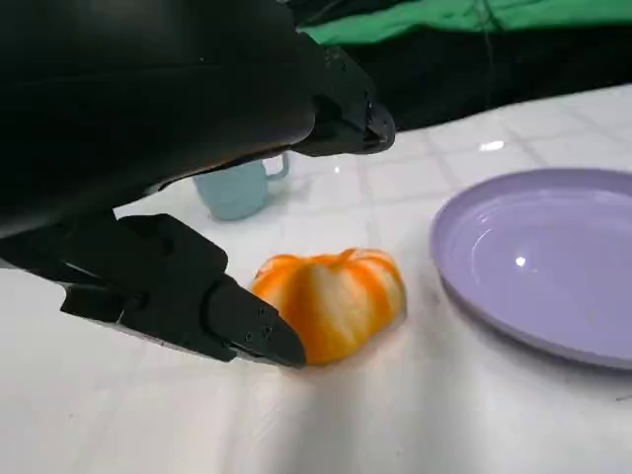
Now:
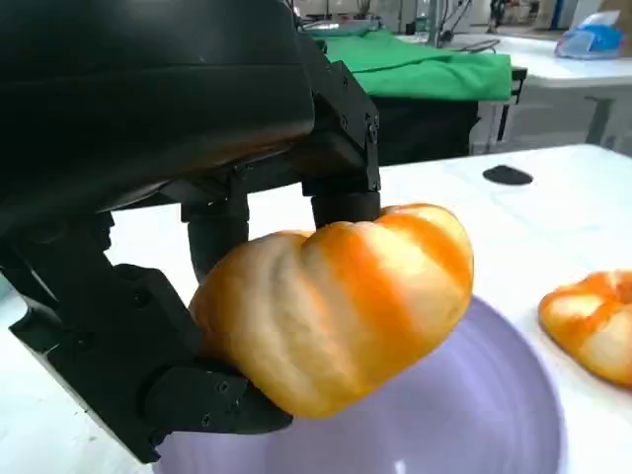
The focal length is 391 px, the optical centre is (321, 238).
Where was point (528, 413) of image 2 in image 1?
out of view
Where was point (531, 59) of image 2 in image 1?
out of view
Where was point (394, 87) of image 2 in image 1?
[562, 15]
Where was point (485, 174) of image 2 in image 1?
out of view
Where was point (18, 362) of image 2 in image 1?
[299, 246]
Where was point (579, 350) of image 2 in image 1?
out of view
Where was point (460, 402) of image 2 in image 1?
out of view
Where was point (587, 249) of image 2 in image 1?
out of view
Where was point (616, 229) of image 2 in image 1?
out of view
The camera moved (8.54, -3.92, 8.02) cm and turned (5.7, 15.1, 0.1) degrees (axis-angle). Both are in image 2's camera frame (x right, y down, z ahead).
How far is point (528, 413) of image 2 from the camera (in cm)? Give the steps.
In image 1: out of view, so can't triangulate
Depth by eye ≈ 18.8 cm
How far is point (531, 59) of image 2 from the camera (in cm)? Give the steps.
In image 1: out of view, so can't triangulate
Depth by eye ≈ 95.8 cm
